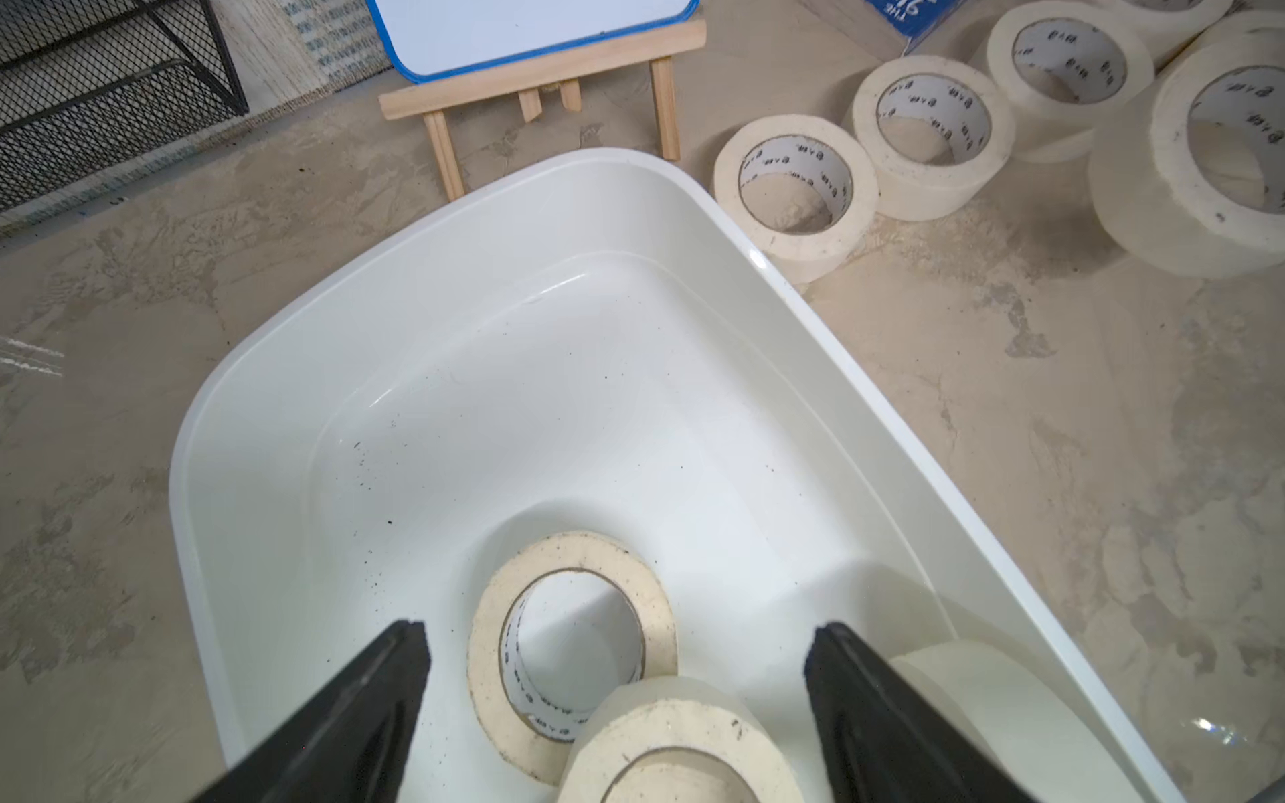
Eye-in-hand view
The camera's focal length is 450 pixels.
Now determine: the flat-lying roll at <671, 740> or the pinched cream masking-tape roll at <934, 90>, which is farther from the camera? pinched cream masking-tape roll
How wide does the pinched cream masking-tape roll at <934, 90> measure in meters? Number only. 0.110
